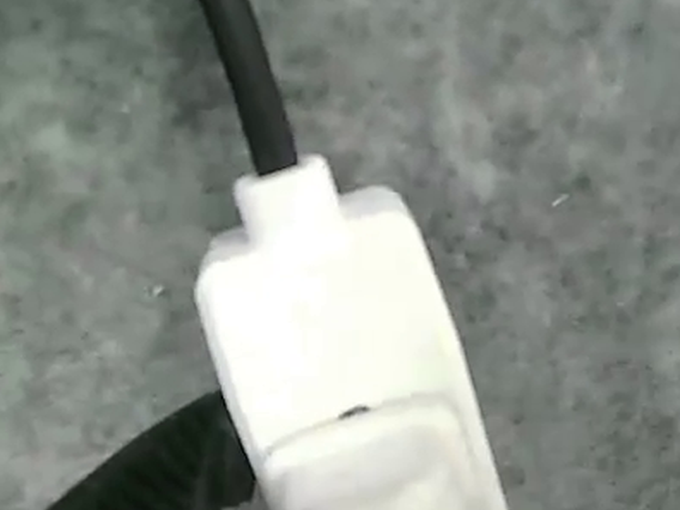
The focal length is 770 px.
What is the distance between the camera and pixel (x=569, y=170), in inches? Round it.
4 in
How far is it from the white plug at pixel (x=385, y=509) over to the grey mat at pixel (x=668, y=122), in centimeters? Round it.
6 cm
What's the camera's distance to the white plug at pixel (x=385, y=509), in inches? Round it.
4 in
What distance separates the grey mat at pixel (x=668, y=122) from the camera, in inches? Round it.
4 in
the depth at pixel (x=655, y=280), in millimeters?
111 mm
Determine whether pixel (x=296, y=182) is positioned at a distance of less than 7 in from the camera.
yes
